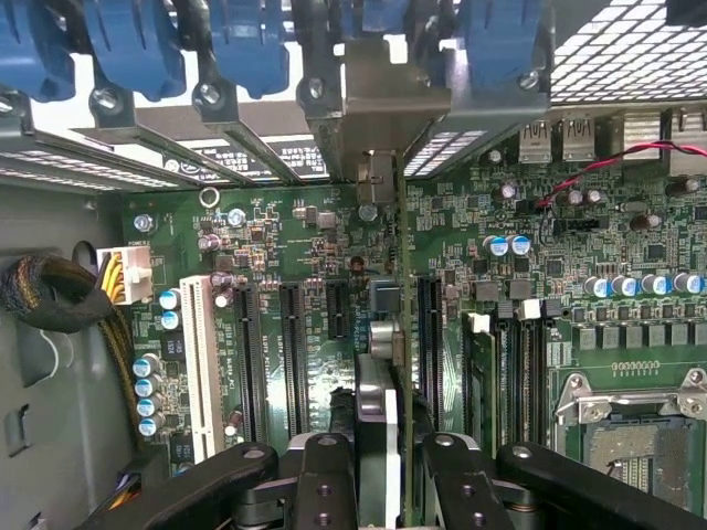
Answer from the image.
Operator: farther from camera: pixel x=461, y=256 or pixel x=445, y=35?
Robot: pixel x=461, y=256
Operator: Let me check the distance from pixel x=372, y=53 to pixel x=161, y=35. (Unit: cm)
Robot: 4
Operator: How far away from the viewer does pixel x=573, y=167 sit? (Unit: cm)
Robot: 19
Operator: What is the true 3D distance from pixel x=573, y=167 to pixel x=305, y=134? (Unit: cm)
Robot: 13
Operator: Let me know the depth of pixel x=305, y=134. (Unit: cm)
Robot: 11
